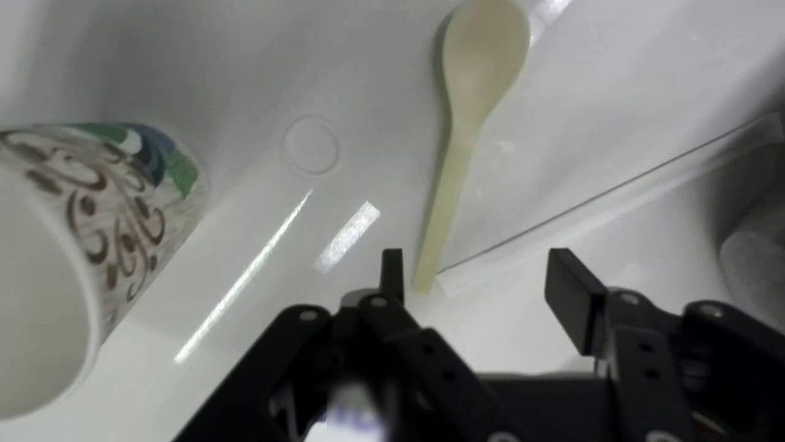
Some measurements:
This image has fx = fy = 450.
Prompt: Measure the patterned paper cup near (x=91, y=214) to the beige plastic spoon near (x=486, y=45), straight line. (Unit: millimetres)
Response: Approximately 162 millimeters

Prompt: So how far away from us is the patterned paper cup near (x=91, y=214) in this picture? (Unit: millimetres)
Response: Approximately 125 millimeters

